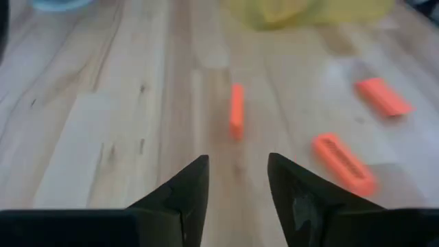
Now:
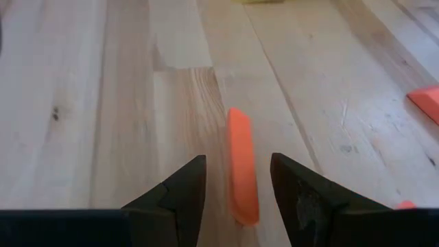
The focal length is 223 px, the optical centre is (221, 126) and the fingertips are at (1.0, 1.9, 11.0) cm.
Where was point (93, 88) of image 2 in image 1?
[161, 77]
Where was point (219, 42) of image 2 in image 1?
[234, 53]
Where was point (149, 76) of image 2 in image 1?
[192, 71]
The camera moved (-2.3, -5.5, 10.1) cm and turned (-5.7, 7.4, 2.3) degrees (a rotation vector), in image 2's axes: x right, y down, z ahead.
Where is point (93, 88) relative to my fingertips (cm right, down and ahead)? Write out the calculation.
Same point in image 1: (161, 77)
Lens distortion: small
Without the rotation = (161, 77) rotated by (5.7, -7.4, -2.3) degrees = (124, 54)
Disparity in y = 54 - 88 = -34 px
Pixels from centre = 54 - 126 = -72 px
Depth = (focal length * move down - pixels from centre * move ahead) / disparity = (223 * (-5.5) - (-72) * 10.1) / (-34) = (-1226.5 - (-727.2)) / (-34) = -499.3 / (-34) = 14.7 cm
Right of the camera = (x - centre x) * depth / focal length = (93 - 221) * 14.7 / 223 = -8.4 cm
Down from the camera = (y - centre y) * depth / focal length = (88 - 126) * 14.7 / 223 = -2.5 cm
From the fingertips = (right, down, depth) - fingertips = (-8.4, -2.5, 14.7) - (1.0, 1.9, 11.0) = (-9.4, -4.4, 3.7) cm
Between the fingers? no
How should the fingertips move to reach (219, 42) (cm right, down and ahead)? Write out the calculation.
Same point in image 1: (234, 53)
Lens distortion: small
Without the rotation = (234, 53) rotated by (5.7, -7.4, -2.3) degrees = (202, 27)
Disparity in x = 202 - 219 = -17 px
Pixels from centre = 202 - 221 = -19 px
Depth = (focal length * move right - pixels from centre * move ahead) / disparity = (223 * (-2.3) - (-19) * 10.1) / (-17) = (-512.9 - (-191.9)) / (-17) = -321 / (-17) = 18.9 cm
Right of the camera = (x - centre x) * depth / focal length = (219 - 221) * 18.9 / 223 = -0.2 cm
Down from the camera = (y - centre y) * depth / focal length = (42 - 126) * 18.9 / 223 = -7.1 cm
From the fingertips = (right, down, depth) - fingertips = (-0.2, -7.1, 18.9) - (1.0, 1.9, 11.0) = (-1.2, -9.0, 7.9) cm
Between the fingers? no
